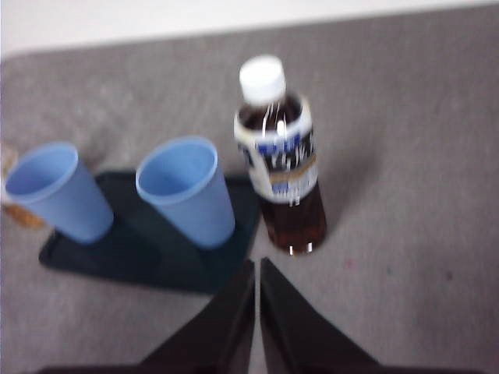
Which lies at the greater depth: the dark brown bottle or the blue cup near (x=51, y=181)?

the blue cup

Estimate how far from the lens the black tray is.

420 mm

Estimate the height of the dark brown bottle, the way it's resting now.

204 mm

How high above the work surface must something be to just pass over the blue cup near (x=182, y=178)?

108 mm

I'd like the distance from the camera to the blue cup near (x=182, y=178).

391 mm

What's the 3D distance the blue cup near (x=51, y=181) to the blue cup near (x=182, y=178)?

164 mm

